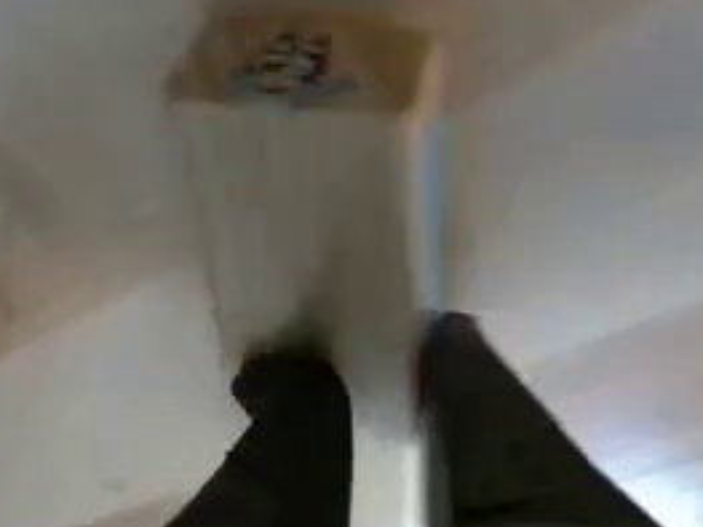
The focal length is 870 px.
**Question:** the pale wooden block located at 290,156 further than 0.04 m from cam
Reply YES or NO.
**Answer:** YES

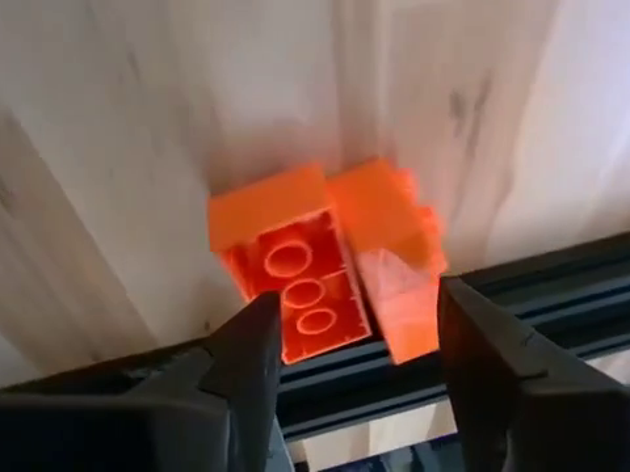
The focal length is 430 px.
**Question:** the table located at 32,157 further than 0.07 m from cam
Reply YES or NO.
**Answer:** YES

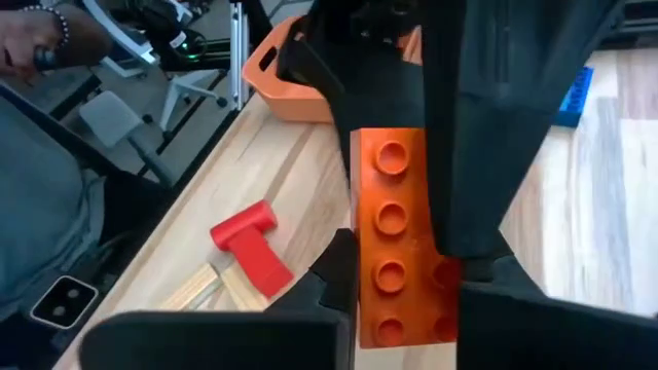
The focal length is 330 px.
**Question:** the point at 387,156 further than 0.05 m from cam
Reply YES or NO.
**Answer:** YES

